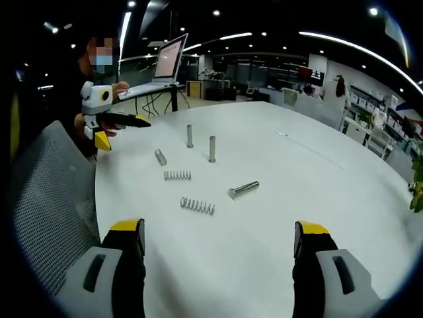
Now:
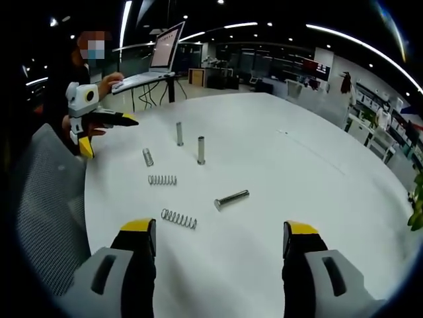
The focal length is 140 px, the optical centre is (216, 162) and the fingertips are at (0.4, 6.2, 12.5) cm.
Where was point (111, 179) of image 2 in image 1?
[124, 177]
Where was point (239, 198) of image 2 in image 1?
[250, 188]
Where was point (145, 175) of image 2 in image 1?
[159, 173]
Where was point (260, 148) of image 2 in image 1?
[264, 148]
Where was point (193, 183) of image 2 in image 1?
[206, 177]
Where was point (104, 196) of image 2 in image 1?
[117, 193]
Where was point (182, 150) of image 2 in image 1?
[192, 151]
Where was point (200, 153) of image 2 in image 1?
[211, 151]
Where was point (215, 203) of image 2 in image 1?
[229, 193]
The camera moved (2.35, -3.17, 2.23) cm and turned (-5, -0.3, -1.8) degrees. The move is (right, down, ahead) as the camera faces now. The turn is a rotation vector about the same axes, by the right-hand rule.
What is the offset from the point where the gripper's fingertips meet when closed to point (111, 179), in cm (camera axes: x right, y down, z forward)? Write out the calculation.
In image 1: (124, 177)
Lens distortion: too large to triangulate
Estimated depth ≈ 23.0 cm
Right of the camera ≈ -21.9 cm
Down from the camera ≈ 3.5 cm
Offset = (right, down, depth) - fingertips = (-21.9, 3.5, 23.0) - (0.4, 6.2, 12.5) = (-22.3, -2.7, 10.5) cm
Is that point where the fingertips would close? no
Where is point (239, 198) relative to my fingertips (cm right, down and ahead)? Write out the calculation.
In image 1: (250, 188)
Lens distortion: small
Corrected for the turn = (250, 188) rotated by (5, 0.3, 1.8) degrees = (250, 177)
Shift in y = 177 - 198 = -21 px
Pixels from centre = 177 - 162 = 15 px
Depth = (focal length · move down - pixels from centre · move ahead) / shift = (140 · (-3.17) - 15 · 2.23) / (-21) = (-443.8 - 33.45) / (-21) = -477.25 / (-21) = 22.7 cm
Right of the camera ≈ 3.8 cm
Down from the camera ≈ 6.1 cm
Offset = (right, down, depth) - fingertips = (3.8, 6.1, 22.7) - (0.4, 6.2, 12.5) = (3.4, -0.1, 10.2) cm
Is that point where the fingertips would close? no
